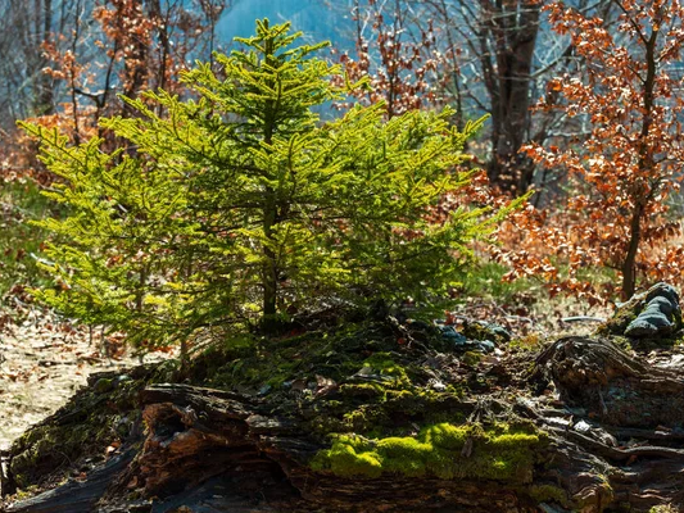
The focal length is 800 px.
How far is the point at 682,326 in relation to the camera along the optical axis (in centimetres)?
480

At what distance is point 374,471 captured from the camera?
11.5ft

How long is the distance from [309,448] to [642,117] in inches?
202

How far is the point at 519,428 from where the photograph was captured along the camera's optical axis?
3.66 m

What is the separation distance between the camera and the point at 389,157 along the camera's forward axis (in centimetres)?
442

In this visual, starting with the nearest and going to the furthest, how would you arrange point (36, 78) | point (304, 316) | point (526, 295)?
point (304, 316)
point (526, 295)
point (36, 78)

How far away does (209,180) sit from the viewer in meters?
4.63

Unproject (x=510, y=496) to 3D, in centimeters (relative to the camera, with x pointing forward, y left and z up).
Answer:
(355, -75, -107)

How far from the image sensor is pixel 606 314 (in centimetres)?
878

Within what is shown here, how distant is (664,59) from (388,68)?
344cm

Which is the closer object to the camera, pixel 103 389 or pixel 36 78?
pixel 103 389

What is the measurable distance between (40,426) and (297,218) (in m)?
2.14

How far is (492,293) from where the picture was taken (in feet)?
32.8

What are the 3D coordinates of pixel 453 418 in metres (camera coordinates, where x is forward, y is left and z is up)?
(3.81, -0.53, -0.77)

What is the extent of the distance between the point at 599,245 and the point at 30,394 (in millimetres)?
5459

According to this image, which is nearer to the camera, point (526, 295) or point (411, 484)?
point (411, 484)

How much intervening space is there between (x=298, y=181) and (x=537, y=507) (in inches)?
78.4

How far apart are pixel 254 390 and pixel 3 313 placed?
5.92 metres

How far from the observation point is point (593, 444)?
145 inches

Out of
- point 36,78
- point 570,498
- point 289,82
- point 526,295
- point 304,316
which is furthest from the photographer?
point 36,78

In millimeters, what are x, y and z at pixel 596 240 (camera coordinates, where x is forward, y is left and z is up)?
(7146, -2270, 143)

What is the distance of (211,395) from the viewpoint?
3.89 m

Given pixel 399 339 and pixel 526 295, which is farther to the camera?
pixel 526 295
